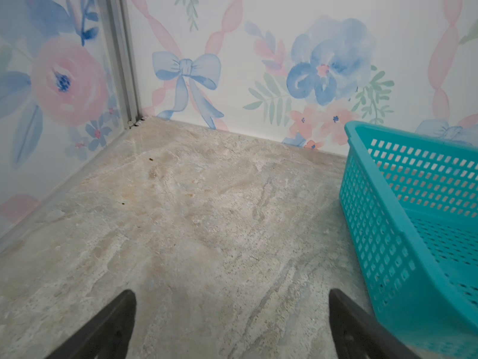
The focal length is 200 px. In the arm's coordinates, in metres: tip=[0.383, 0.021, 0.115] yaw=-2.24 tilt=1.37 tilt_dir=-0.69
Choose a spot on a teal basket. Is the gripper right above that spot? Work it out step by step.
Teal basket: at (433, 196)
Spot straight below the gripper: below the image
Error right in the image ≈ 0.319 m
Error up in the image ≈ 0.188 m
Image right, in the arm's axes = (cos(yaw), sin(yaw)) = (cos(-2.24), sin(-2.24)) = (-0.620, -0.784)
Image up, in the arm's axes = (-sin(yaw), cos(yaw)) = (0.784, -0.620)
Move = error right × image right + error up × image up = 0.319 × (-0.620, -0.784) + 0.188 × (0.784, -0.620) = (-0.050, -0.367) m
Target = tip + move = (0.383, 0.021) + (-0.050, -0.367) = (0.333, -0.346) m
Distance to move = √((-0.050)² + (-0.367)²) = 0.370 m
Lined up (within 0.02 m)? 0.370 ≥ 0.02, so no
